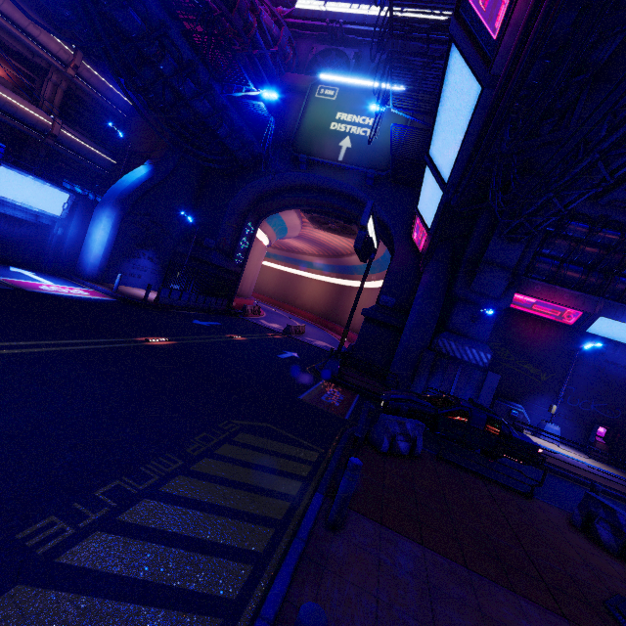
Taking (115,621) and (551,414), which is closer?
(115,621)

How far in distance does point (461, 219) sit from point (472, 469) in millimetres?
15872

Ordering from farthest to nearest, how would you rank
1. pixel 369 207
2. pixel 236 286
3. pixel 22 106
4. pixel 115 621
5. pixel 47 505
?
pixel 236 286, pixel 22 106, pixel 369 207, pixel 47 505, pixel 115 621

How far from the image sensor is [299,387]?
12367mm

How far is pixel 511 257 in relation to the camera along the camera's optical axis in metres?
16.5

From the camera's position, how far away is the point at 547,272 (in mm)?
18859

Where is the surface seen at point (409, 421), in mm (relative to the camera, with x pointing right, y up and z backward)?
(2727, -3059, -8859)

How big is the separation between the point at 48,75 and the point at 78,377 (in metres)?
23.9

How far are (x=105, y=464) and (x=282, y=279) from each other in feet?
202

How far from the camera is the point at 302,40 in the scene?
26766 mm

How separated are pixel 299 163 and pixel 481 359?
17.9 meters

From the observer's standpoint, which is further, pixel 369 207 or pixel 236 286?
pixel 236 286

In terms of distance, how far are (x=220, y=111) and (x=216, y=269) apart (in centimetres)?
1088

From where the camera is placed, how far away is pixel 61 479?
13.8 feet

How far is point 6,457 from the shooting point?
4246 millimetres

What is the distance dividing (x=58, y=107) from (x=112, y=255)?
11283mm

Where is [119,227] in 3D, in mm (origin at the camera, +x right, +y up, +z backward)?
(-12112, 5366, -19625)

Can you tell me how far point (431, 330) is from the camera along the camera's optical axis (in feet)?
57.9

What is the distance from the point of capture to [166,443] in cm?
579

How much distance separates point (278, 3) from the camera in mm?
26656

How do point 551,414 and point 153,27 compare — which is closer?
point 153,27

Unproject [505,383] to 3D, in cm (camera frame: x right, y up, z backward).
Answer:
(1221, -451, -1989)

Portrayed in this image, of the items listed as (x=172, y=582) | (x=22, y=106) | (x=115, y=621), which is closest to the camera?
(x=115, y=621)
